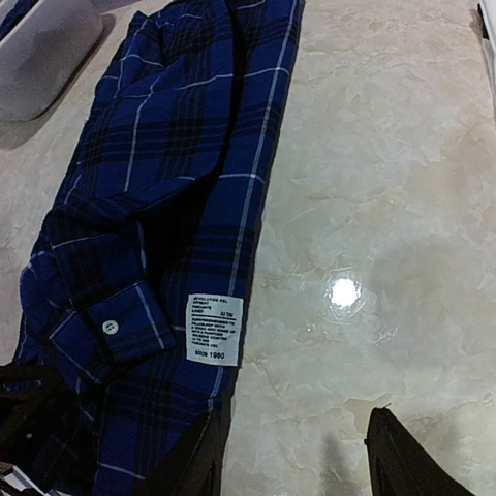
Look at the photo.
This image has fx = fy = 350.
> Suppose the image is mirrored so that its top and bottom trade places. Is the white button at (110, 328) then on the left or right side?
left
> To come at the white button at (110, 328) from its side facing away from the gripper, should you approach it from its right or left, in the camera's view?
left
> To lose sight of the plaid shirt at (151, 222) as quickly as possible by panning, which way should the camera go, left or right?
right
